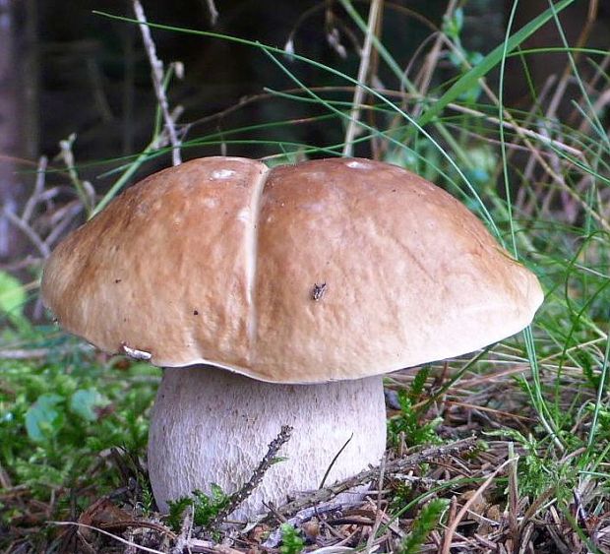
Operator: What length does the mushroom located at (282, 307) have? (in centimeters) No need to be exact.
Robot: It's about 12 cm long.
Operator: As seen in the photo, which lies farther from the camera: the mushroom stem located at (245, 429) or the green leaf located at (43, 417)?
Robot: The green leaf, by depth.
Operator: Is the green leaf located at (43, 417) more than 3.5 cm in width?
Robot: no
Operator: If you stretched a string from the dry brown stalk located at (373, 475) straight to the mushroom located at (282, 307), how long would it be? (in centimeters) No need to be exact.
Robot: Straight line: 7 cm.
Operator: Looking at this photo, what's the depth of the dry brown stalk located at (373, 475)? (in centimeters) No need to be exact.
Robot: I'd say 29 cm.
